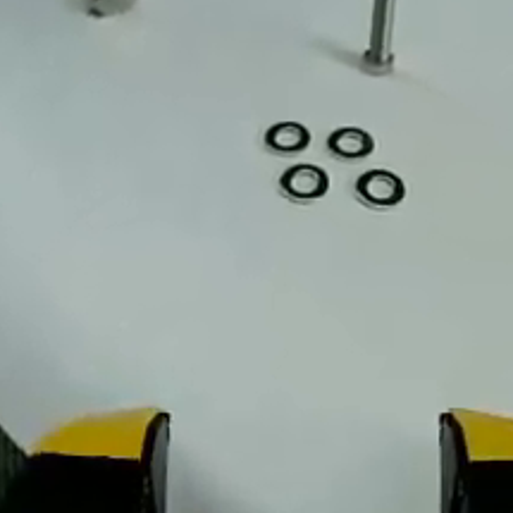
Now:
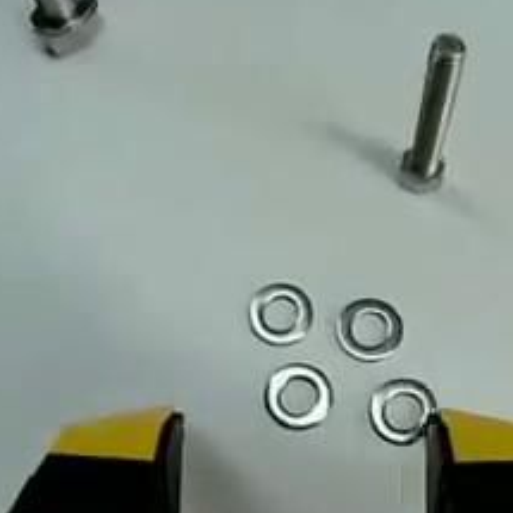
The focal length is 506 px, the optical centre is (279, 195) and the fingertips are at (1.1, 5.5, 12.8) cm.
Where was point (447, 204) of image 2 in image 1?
[401, 81]
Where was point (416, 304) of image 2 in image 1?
[382, 131]
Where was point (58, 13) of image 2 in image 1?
out of view
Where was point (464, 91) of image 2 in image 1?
out of view
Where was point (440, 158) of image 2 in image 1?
[390, 51]
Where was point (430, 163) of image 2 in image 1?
[383, 52]
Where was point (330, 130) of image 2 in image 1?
[314, 42]
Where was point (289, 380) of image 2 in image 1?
[295, 173]
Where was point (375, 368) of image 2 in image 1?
[357, 165]
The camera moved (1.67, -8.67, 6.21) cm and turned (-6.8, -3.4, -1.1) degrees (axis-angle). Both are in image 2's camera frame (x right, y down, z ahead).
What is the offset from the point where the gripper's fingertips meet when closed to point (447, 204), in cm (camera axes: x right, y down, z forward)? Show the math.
Same point in image 1: (401, 81)
Lens distortion: small
Corrected for the turn = (401, 81) rotated by (6.8, 3.4, 1.1) degrees = (441, 16)
Disparity in y = 16 - 204 = -188 px
Pixels from centre = 16 - 195 = -179 px
Depth = (focal length * move down - pixels from centre * move ahead) / disparity = (506 * (-8.67) - (-179) * 6.21) / (-188) = (-4387.02 - (-1111.59)) / (-188) = -3275.43 / (-188) = 17.4 cm
Right of the camera: about 6.0 cm
Down from the camera: about 0.3 cm
Offset = (right, down, depth) - fingertips = (6.0, 0.3, 17.4) - (1.1, 5.5, 12.8) = (4.9, -5.2, 4.6) cm
Between the fingers? no
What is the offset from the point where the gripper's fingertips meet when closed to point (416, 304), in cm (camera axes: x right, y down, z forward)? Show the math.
Same point in image 1: (382, 131)
Lens distortion: small
Corrected for the turn = (382, 131) rotated by (6.8, 3.4, 1.1) degrees = (418, 70)
Disparity in y = 70 - 304 = -234 px
Pixels from centre = 70 - 195 = -125 px
Depth = (focal length * move down - pixels from centre * move ahead) / disparity = (506 * (-8.67) - (-125) * 6.21) / (-234) = (-4387.02 - (-776.25)) / (-234) = -3610.77 / (-234) = 15.4 cm
Right of the camera: about 4.4 cm
Down from the camera: about 3.4 cm
Offset = (right, down, depth) - fingertips = (4.4, 3.4, 15.4) - (1.1, 5.5, 12.8) = (3.3, -2.1, 2.6) cm
Between the fingers? no
